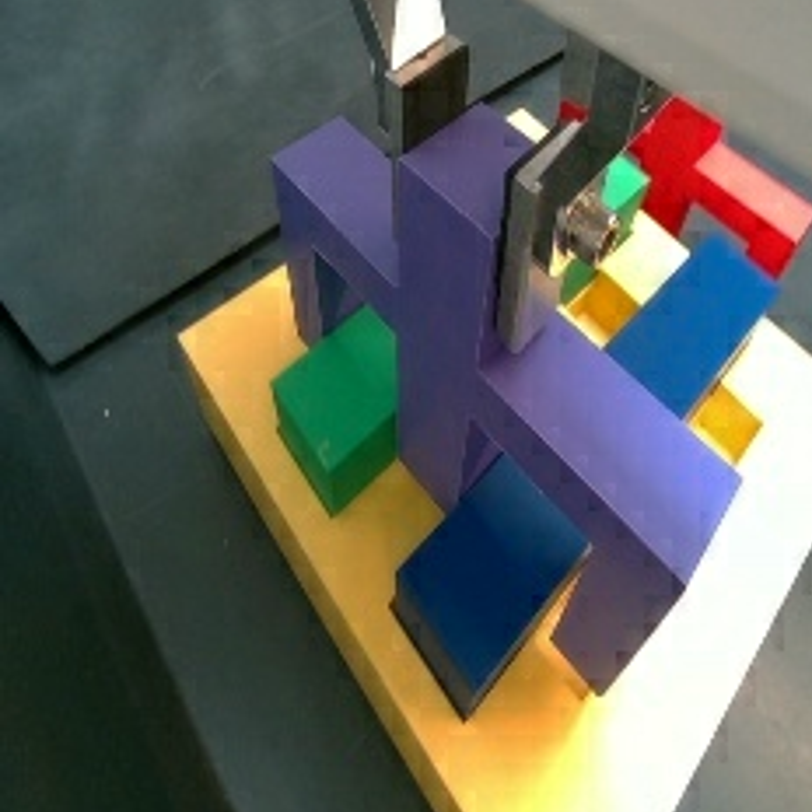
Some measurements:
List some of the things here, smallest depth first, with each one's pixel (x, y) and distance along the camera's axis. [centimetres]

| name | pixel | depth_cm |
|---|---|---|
| blue block | [481, 582] | 17.3 |
| green block | [337, 400] | 20.2 |
| blue block | [680, 341] | 23.0 |

